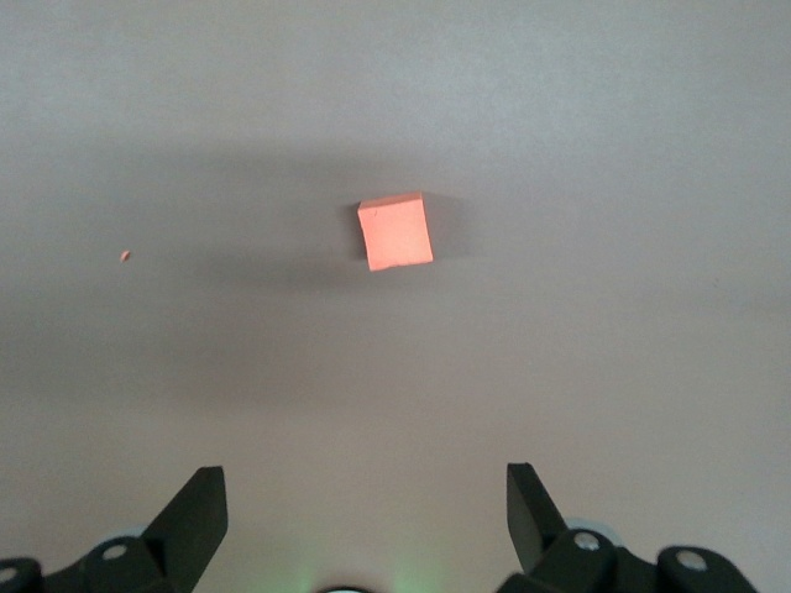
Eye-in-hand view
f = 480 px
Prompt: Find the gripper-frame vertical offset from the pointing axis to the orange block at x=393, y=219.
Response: up: 3.9 inches

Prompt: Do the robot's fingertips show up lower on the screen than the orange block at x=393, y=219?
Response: yes

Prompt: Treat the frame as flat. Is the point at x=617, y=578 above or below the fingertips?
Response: below

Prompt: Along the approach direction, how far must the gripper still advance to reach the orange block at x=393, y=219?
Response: ~11.8 inches

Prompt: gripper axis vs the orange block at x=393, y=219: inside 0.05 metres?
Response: no

